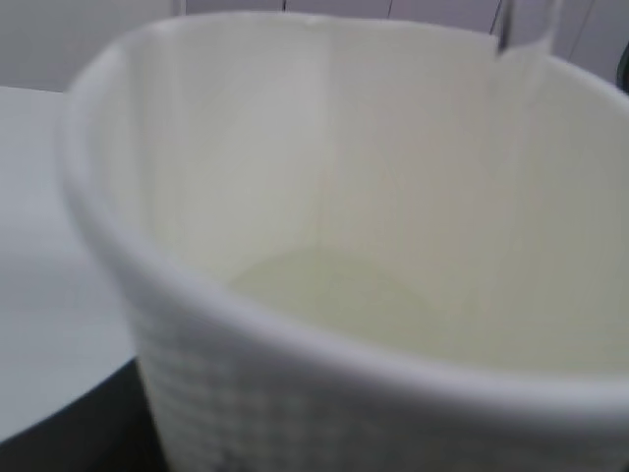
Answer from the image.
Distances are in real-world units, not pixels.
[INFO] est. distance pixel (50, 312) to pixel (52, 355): 3 cm
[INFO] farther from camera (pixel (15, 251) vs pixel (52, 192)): pixel (52, 192)
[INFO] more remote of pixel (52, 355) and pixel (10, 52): pixel (10, 52)
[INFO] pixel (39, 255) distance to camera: 31 cm
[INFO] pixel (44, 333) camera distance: 26 cm
